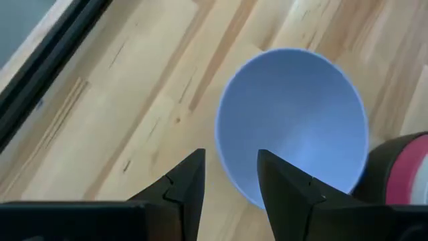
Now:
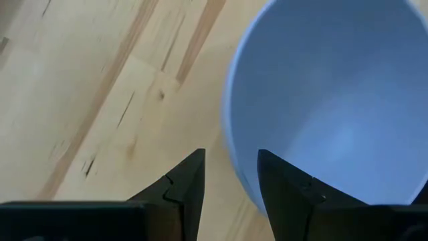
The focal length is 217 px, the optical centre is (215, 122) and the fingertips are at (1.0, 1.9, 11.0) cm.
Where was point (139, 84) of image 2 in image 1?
[163, 112]
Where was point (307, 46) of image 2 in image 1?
[277, 88]
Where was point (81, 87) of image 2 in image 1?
[127, 112]
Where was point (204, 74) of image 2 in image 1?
[208, 106]
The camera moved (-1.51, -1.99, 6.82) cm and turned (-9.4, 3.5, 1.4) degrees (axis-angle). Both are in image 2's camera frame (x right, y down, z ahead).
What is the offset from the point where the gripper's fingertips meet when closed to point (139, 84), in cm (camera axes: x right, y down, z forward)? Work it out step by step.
Same point in image 1: (163, 112)
Lens distortion: small
Corrected for the turn = (163, 112) rotated by (9.4, -3.5, -1.4) degrees = (147, 77)
Disparity in x = 147 - 139 = 8 px, too small to triangulate
Estimated depth ≈ 15.7 cm
Right of the camera = (x - centre x) × depth / focal length = (139 - 215) × 15.7 / 217 = -5.5 cm
Down from the camera = (y - centre y) × depth / focal length = (84 - 122) × 15.7 / 217 = -2.7 cm
From the fingertips = (right, down, depth) - fingertips = (-5.5, -2.7, 15.7) - (1.0, 1.9, 11.0) = (-6.5, -4.6, 4.7) cm
Between the fingers? no
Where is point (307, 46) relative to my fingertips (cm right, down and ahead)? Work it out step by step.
Same point in image 1: (277, 88)
Lens distortion: small
Corrected for the turn = (277, 88) rotated by (9.4, -3.5, -1.4) degrees = (264, 50)
Disparity in x = 264 - 307 = -43 px
Pixels from centre = 264 - 215 = 49 px
Depth = (focal length × move right - pixels from centre × move ahead) / disparity = (217 × (-1.51) - 49 × 6.82) / (-43) = (-327.67 - 334.18) / (-43) = -661.85 / (-43) = 15.4 cm
Right of the camera = (x - centre x) × depth / focal length = (307 - 215) × 15.4 / 217 = 6.5 cm
Down from the camera = (y - centre y) × depth / focal length = (46 - 122) × 15.4 / 217 = -5.4 cm
From the fingertips = (right, down, depth) - fingertips = (6.5, -5.4, 15.4) - (1.0, 1.9, 11.0) = (5.5, -7.3, 4.4) cm
Between the fingers? no
